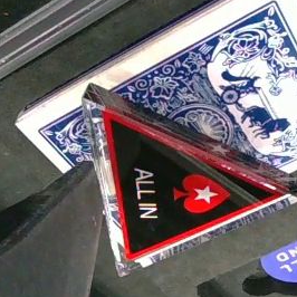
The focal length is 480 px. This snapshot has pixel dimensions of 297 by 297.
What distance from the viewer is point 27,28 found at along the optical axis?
13.2cm

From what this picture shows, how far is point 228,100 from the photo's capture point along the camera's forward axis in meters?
0.142

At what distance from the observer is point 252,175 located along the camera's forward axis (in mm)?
142

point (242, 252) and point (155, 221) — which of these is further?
point (242, 252)

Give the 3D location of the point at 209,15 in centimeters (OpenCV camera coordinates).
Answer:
(1.6, -3.6, 12.7)

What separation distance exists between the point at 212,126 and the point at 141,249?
47 mm

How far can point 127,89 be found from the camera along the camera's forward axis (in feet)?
0.461

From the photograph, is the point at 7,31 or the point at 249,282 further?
the point at 249,282

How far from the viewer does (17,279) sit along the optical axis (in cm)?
8.9

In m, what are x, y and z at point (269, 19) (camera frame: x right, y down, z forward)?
(0.033, -0.035, 0.126)

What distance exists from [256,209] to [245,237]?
0.141 feet

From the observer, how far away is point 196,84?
0.139m

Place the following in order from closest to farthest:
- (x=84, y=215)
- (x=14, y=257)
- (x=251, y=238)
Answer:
(x=14, y=257)
(x=84, y=215)
(x=251, y=238)

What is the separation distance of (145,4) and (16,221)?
66 mm

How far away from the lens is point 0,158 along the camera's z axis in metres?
0.186

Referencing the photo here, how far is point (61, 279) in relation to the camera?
111 millimetres

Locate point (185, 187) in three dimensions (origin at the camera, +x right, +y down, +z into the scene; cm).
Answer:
(1.2, 1.1, 14.6)

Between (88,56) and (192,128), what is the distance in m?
0.037

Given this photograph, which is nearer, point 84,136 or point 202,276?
point 84,136

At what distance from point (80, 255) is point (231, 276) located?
11.7 cm

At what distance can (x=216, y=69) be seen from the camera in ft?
0.447

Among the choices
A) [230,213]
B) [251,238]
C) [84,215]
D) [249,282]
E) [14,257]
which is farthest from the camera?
[249,282]
